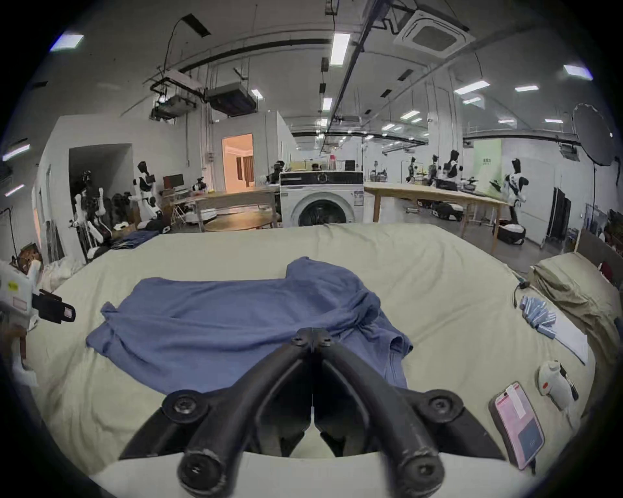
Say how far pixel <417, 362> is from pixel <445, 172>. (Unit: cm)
453.6 centimeters
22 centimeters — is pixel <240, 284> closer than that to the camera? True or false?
false
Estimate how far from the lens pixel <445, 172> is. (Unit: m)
3.208 meters
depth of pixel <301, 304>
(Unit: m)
0.341 meters
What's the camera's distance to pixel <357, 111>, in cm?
653.4 centimeters
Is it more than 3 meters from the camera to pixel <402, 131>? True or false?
true
